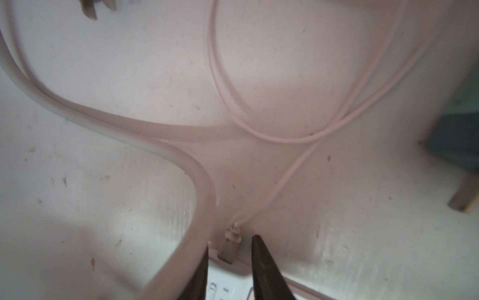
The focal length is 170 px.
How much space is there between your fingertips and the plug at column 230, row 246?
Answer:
0.3cm.
